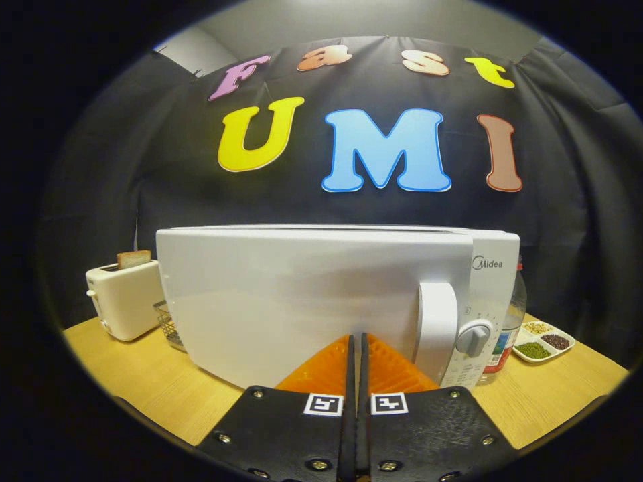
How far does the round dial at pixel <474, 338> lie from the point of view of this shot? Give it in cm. around 14.4 cm
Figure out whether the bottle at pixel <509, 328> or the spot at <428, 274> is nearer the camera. the spot at <428, 274>
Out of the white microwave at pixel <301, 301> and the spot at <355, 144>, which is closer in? the white microwave at pixel <301, 301>
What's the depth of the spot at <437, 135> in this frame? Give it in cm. around 47.5 cm
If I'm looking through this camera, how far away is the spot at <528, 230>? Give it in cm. around 43.0 cm
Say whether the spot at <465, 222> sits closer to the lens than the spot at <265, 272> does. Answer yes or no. no
